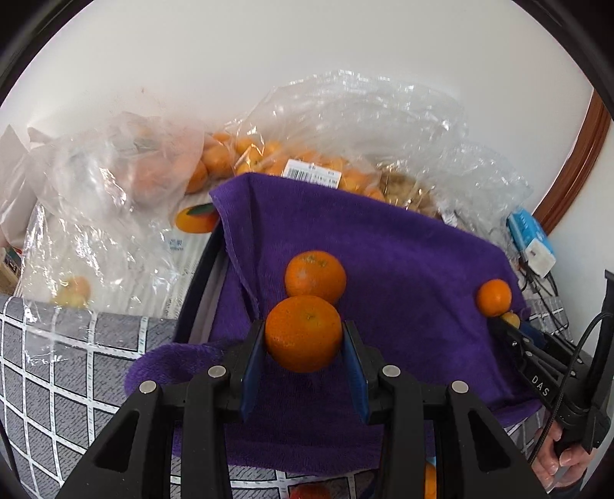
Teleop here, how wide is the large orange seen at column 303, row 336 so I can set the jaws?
about 4 cm
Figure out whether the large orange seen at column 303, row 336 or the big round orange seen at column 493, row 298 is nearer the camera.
the large orange
